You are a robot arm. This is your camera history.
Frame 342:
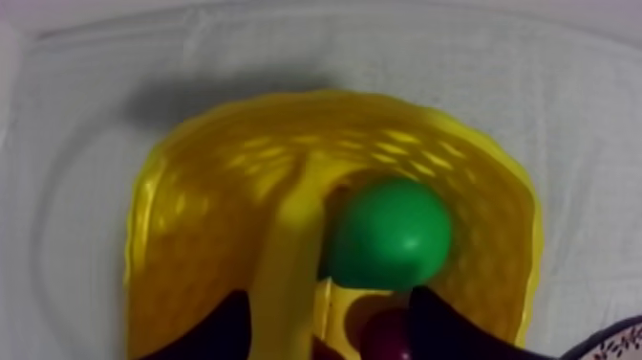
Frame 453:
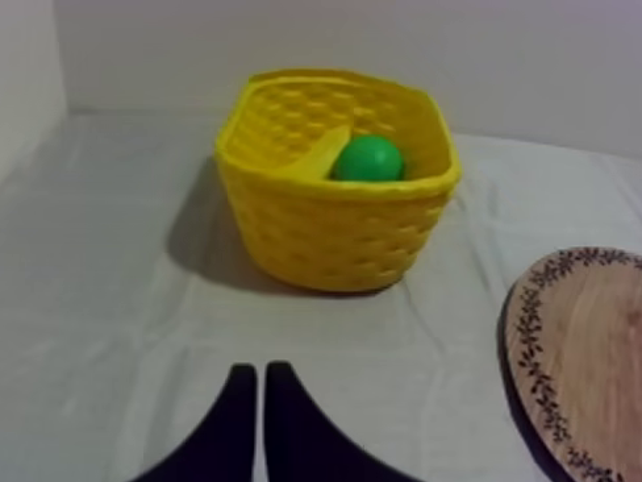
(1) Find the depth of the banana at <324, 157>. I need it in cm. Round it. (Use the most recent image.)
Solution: about 52 cm
